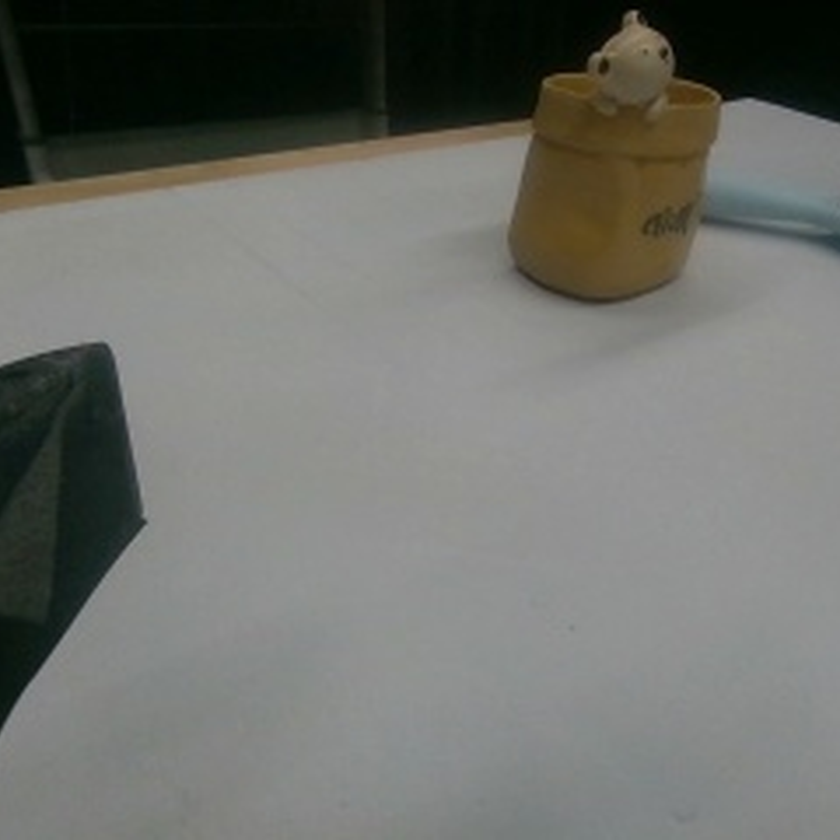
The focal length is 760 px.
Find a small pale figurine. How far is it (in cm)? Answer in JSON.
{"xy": [631, 64], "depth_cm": 26.1}
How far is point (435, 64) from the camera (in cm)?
180.6
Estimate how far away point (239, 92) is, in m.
1.64
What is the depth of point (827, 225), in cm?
38.7
